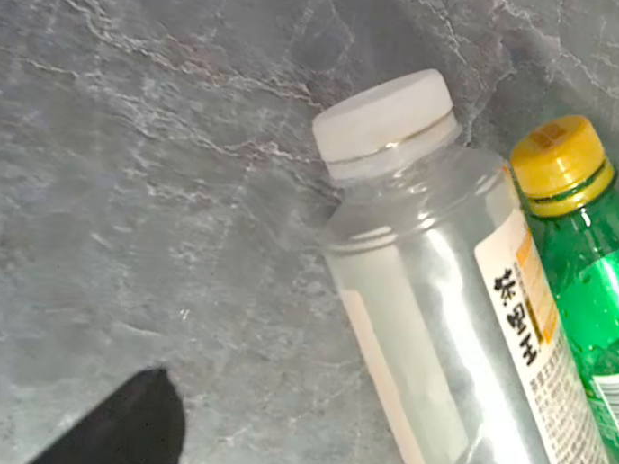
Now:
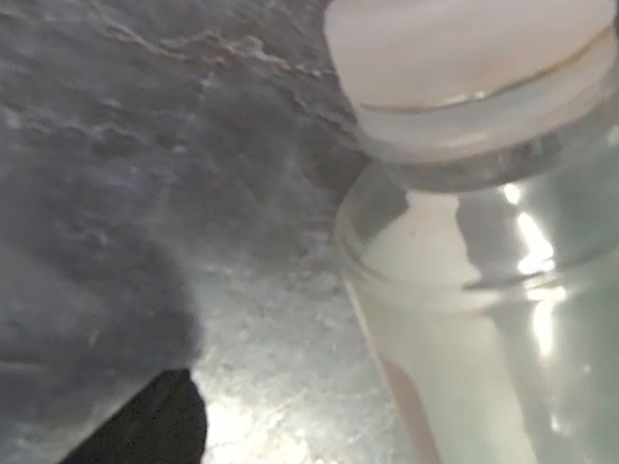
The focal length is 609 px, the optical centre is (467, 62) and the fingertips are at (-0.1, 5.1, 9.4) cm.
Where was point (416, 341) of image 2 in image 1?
[357, 265]
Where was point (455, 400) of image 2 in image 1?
[381, 299]
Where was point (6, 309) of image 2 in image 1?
[142, 298]
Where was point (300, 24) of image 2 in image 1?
[298, 134]
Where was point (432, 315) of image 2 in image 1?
[365, 249]
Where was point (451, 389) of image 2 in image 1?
[379, 293]
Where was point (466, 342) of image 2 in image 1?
[383, 259]
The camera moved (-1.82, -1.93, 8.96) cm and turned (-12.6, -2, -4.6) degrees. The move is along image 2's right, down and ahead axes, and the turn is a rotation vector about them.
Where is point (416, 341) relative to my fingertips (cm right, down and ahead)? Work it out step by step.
Match in image 1: (357, 265)
Lens distortion: small
With the camera's turn undone = (357, 265) rotated by (12.6, 2, 4.6) degrees = (373, 116)
Shift in y = 116 − 341 = -225 px
Pixels from centre = 116 − 62 = 54 px
Depth = (focal length × move down − pixels from centre × move ahead) ÷ shift = (609 × (-1.93) − 54 × 8.96) ÷ (-225) = (-1175.37 − 483.84) ÷ (-225) = -1659.21 ÷ (-225) = 7.4 cm
Right of the camera ≈ -0.6 cm
Down from the camera ≈ 3.2 cm
Offset = (right, down, depth) − fingertips = (-0.6, 3.2, 7.4) − (-0.1, 5.1, 9.4) = (-0.5, -1.9, -2.0) cm
Would the fingertips close on that exact spot? no
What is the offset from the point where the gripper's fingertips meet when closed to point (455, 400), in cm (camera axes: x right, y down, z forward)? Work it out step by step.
Match in image 1: (381, 299)
Lens distortion: small
With the camera's turn undone = (381, 299) rotated by (12.6, 2, 4.6) degrees = (394, 148)
Shift in y = 148 − 400 = -252 px
Pixels from centre = 148 − 62 = 86 px
Depth = (focal length × move down − pixels from centre × move ahead) ÷ shift = (609 × (-1.93) − 86 × 8.96) ÷ (-252) = (-1175.37 − 770.56) ÷ (-252) = -1945.93 ÷ (-252) = 7.7 cm
Right of the camera ≈ -0.1 cm
Down from the camera ≈ 4.0 cm
Offset = (right, down, depth) − fingertips = (-0.1, 4.0, 7.7) − (-0.1, 5.1, 9.4) = (0.0, -1.1, -1.7) cm
Would the fingertips close on that exact spot? maybe
